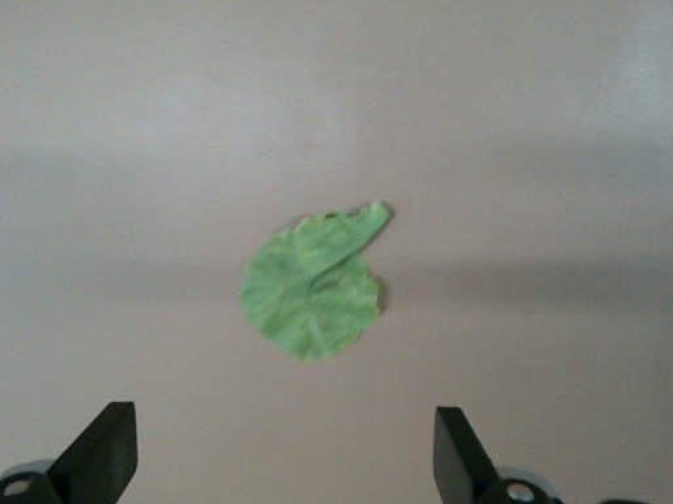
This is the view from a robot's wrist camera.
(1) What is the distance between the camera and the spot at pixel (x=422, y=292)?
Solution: 39 centimetres
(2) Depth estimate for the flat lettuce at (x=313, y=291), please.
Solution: 40 centimetres
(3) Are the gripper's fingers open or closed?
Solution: The fingers are open, with a wide gap between them.
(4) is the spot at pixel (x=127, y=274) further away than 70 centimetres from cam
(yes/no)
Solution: No
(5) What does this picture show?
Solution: A green, leaf-like piece with ragged edges lies on a plain pale surface, with two dark gripper fingers at the bottom of the view.
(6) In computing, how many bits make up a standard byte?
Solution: A standard byte is made up of eight bits.
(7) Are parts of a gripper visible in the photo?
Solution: Yes, two fingers.
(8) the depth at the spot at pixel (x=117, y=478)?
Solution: 14 centimetres
